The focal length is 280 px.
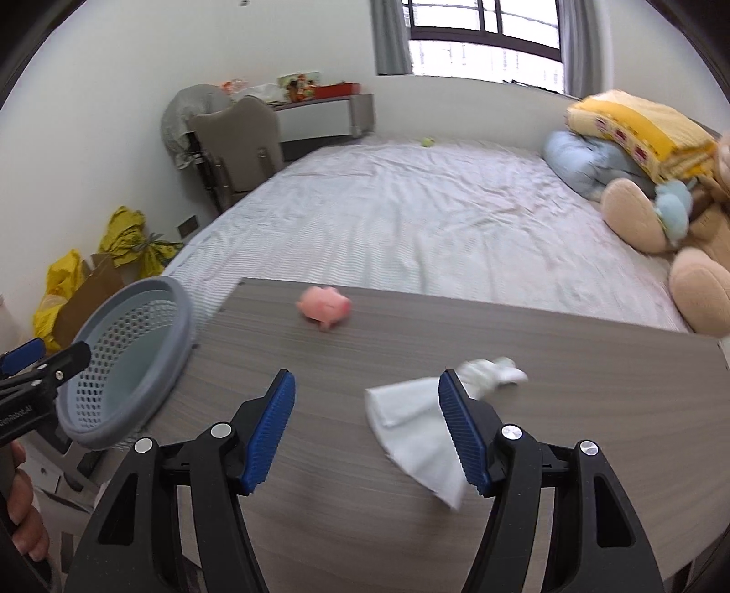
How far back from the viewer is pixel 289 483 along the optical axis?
0.17 metres

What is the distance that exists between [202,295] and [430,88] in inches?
62.50

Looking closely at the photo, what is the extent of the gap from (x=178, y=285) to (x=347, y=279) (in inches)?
10.66

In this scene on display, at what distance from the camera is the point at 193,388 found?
230 millimetres

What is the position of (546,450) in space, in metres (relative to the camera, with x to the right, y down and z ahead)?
(0.056, 0.044, 0.066)

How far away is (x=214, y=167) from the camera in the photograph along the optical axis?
114.3 cm

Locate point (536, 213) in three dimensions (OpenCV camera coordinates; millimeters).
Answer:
(468, -270, 634)

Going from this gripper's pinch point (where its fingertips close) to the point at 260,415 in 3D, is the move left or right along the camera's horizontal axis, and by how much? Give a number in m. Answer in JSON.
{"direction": "left", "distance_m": 0.035}

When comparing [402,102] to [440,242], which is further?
[402,102]

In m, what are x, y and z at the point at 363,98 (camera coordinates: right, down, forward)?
(-0.013, -1.116, 1.159)

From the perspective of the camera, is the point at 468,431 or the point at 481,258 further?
the point at 481,258

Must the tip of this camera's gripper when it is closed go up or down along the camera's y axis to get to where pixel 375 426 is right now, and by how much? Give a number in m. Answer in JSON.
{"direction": "down", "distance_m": 0.048}

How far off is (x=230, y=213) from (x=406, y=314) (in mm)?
730

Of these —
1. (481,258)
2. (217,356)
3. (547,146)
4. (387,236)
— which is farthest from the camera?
(547,146)

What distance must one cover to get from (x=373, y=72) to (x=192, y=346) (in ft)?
5.70

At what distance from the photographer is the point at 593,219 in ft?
2.07

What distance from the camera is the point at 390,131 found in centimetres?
142.1

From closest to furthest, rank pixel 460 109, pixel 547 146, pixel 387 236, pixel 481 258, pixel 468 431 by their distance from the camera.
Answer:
pixel 468 431, pixel 481 258, pixel 387 236, pixel 547 146, pixel 460 109

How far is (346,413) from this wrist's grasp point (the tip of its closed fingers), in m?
0.09

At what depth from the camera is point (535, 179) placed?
2.805ft

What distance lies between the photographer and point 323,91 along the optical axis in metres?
1.16

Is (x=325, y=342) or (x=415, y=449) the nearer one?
(x=415, y=449)

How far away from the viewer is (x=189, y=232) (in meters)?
1.44

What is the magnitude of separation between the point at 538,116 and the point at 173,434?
1916 mm

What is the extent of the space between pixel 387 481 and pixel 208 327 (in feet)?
0.83

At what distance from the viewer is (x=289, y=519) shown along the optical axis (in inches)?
5.87

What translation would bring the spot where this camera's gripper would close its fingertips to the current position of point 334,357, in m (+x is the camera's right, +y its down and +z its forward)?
(-0.030, 0.005, 0.118)
